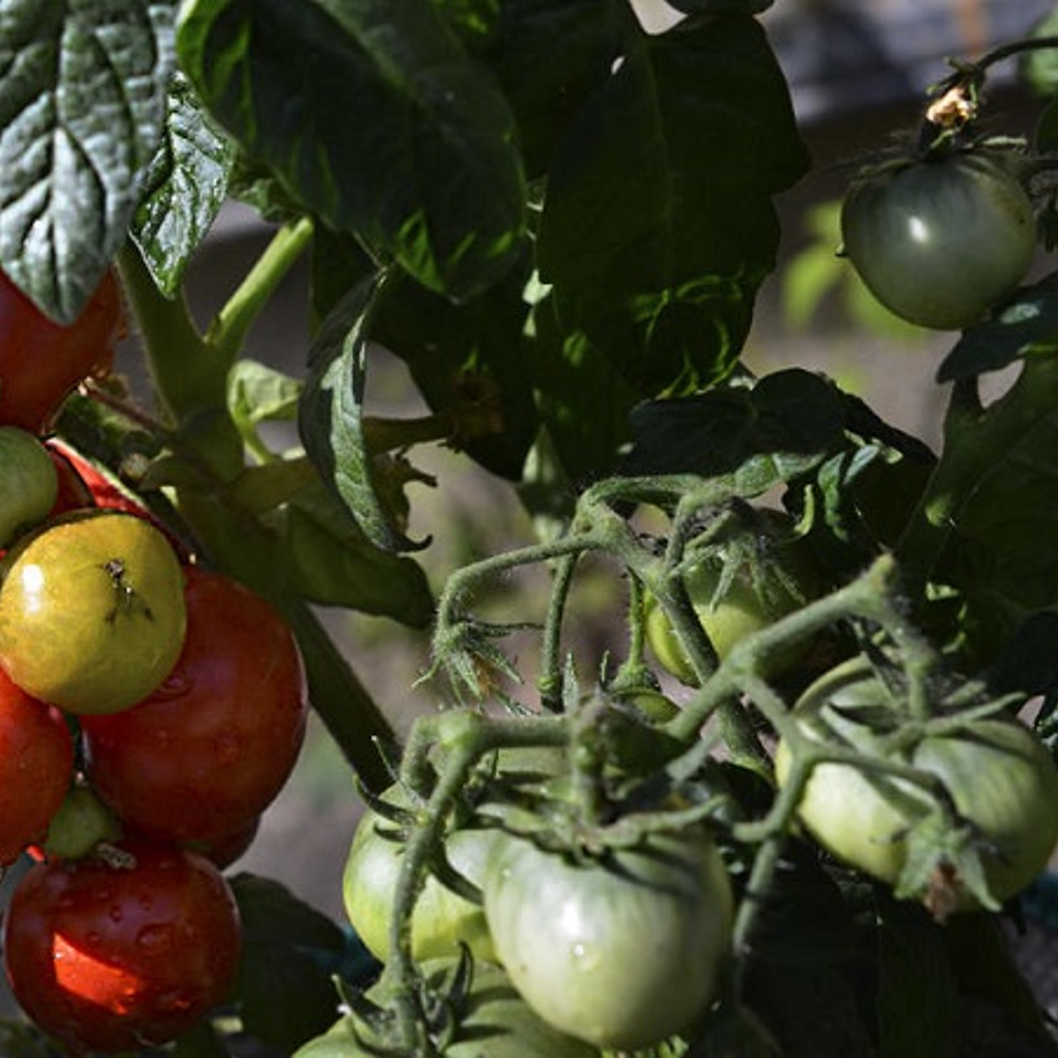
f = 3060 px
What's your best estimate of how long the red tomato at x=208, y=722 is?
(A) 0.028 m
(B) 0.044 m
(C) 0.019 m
B
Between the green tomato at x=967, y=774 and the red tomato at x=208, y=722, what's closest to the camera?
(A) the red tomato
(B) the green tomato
B
